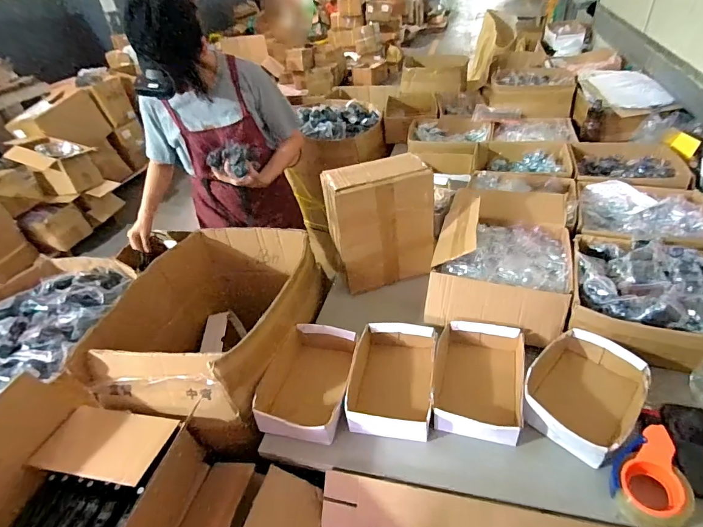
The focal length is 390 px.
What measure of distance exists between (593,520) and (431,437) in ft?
0.918

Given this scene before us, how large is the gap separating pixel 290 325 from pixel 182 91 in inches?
30.90

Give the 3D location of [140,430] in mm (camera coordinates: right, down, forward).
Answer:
(-379, 301, 736)

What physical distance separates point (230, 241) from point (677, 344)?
41.12 inches

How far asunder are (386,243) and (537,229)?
0.409m

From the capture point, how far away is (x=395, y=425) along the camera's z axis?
2.443ft

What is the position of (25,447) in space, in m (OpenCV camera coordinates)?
(-0.591, 0.335, 0.754)

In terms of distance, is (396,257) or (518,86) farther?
(518,86)

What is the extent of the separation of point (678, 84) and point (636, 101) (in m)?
0.196

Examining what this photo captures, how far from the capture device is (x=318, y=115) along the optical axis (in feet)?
6.237

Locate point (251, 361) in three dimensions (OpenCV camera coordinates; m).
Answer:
(-0.199, 0.197, 0.804)

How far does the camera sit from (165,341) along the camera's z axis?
1.093m

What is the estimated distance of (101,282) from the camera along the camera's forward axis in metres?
1.184

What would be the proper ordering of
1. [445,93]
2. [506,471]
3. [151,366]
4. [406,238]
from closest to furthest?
[506,471]
[151,366]
[406,238]
[445,93]

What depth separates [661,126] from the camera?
4.420 ft

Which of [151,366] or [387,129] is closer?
[151,366]

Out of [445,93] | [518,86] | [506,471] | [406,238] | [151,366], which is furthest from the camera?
[445,93]

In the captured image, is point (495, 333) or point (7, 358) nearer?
point (495, 333)

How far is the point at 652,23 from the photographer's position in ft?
5.091

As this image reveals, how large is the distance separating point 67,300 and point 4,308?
190 millimetres

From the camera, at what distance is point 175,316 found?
110.2 cm

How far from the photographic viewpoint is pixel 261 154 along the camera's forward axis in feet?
4.596

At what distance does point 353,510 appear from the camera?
2.225ft
